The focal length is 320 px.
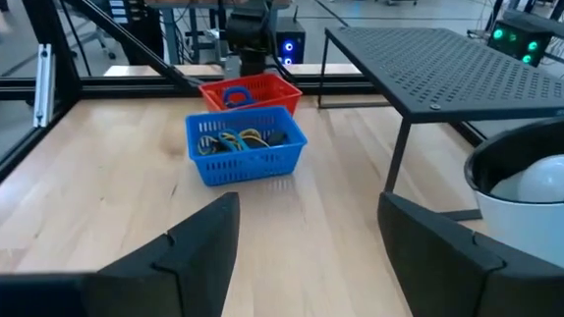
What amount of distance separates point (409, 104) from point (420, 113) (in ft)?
0.052

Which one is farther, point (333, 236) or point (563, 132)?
point (333, 236)

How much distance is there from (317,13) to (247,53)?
159.93 inches

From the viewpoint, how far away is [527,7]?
10.593 feet

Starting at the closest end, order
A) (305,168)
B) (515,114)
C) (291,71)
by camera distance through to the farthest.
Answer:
(515,114), (305,168), (291,71)

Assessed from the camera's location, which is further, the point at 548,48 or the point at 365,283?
the point at 548,48

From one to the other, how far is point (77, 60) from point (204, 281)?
0.708 meters

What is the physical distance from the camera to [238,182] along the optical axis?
1.449ft

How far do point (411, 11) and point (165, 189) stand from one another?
480.9cm

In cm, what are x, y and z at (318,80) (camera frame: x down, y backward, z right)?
(-17.5, -71.8, 8.3)

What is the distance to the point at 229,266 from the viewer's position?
0.092 m

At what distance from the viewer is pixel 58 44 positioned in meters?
0.569

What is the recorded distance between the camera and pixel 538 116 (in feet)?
1.030

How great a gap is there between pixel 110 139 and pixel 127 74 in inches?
11.19

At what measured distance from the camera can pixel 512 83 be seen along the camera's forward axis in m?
0.358

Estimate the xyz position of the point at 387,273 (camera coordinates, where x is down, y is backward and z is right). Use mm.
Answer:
(119, -332, 110)

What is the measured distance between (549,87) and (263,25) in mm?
434

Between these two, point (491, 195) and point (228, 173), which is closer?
point (491, 195)

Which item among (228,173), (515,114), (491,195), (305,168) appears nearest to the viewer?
(491,195)

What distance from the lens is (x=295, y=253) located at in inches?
13.69

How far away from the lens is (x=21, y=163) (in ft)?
1.548

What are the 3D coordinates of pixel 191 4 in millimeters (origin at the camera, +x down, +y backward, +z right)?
(-842, -1722, -496)

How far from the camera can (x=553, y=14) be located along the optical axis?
3039mm
